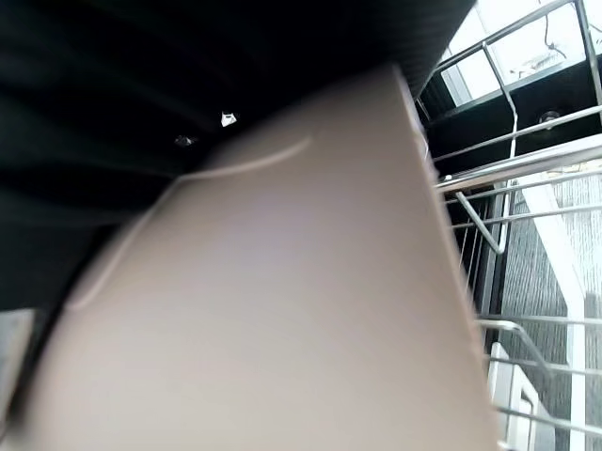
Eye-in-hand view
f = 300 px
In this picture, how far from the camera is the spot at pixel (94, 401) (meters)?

0.053 m

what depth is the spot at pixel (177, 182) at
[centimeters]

6.2 cm

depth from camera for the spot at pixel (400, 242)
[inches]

1.6 in

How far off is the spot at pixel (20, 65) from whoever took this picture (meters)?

0.042 m

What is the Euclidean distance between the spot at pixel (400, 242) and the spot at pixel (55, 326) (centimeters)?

7.2 cm

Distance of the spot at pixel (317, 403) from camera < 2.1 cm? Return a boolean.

False

